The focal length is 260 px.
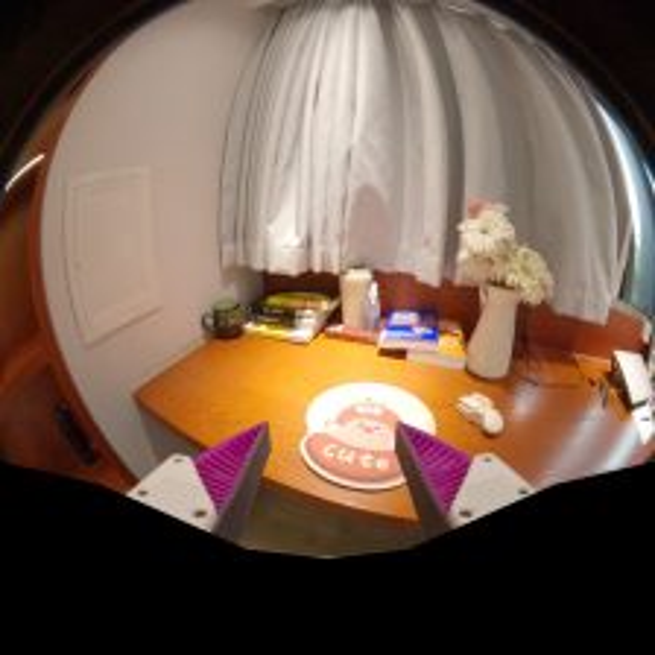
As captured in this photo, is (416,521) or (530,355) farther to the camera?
(530,355)

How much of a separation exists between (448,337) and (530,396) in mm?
276

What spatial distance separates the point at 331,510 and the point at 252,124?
921 mm

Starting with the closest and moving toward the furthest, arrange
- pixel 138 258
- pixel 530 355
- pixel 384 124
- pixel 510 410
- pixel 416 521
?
pixel 416 521, pixel 510 410, pixel 138 258, pixel 384 124, pixel 530 355

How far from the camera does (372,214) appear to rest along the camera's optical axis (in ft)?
1.951

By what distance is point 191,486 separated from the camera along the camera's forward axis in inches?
2.91

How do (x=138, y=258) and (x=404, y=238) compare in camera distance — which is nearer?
(x=138, y=258)

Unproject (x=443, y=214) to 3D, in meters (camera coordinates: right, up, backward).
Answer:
(0.255, 0.249, -0.489)

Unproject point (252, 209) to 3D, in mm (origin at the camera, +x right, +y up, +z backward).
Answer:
(-203, 317, -618)

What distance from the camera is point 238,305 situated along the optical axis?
2.317ft

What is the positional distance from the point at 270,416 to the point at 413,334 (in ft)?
1.259

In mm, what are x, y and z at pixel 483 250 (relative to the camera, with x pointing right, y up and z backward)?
(284, 140, -389)

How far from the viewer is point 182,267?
57.8cm

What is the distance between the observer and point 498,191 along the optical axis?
1.475 ft

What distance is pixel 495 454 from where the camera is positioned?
31.6 centimetres

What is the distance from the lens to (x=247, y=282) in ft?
2.785

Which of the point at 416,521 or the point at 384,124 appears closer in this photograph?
the point at 416,521

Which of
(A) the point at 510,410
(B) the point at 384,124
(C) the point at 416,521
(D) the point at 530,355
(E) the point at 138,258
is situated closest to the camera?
(C) the point at 416,521

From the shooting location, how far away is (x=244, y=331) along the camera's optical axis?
0.749 meters

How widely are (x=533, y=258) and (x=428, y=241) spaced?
0.820 ft

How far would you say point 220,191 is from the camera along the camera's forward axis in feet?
2.080

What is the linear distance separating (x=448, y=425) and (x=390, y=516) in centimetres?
20.8

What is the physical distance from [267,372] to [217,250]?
0.402 m
